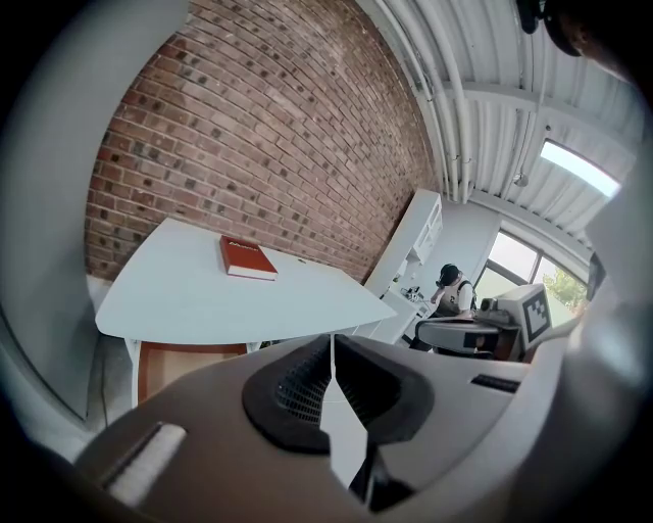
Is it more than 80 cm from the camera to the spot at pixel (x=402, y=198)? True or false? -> True.
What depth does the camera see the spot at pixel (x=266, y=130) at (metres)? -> That's 0.563 m.
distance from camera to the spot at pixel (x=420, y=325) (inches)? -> I'd estimate 7.0 in.
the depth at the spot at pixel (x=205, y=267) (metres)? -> About 0.381 m.
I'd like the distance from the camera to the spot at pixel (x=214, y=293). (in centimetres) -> It's roughly 31.6 cm from the lens.
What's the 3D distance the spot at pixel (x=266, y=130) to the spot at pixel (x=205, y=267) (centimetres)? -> Looks like 65.9 cm.
